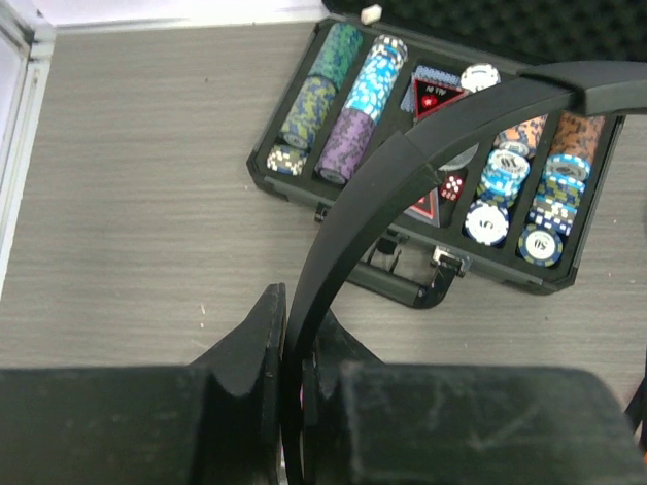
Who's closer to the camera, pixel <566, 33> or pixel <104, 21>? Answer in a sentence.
Between pixel <104, 21> and pixel <566, 33>, the nearer to the camera turns out to be pixel <566, 33>.
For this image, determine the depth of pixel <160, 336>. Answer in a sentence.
Pixel <160, 336> appears at a camera distance of 46.9cm.
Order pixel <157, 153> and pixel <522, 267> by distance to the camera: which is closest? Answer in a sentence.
In this photo, of pixel <157, 153> and pixel <522, 267>, the one closer to the camera is pixel <522, 267>.
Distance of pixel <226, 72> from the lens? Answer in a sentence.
The camera sees pixel <226, 72> at a depth of 55.3cm.
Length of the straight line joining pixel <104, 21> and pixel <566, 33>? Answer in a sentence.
Pixel <566, 33> lies at a distance from pixel <104, 21> of about 56.0cm.
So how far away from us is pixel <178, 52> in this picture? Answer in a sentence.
Pixel <178, 52> has a depth from the camera of 56.6cm.
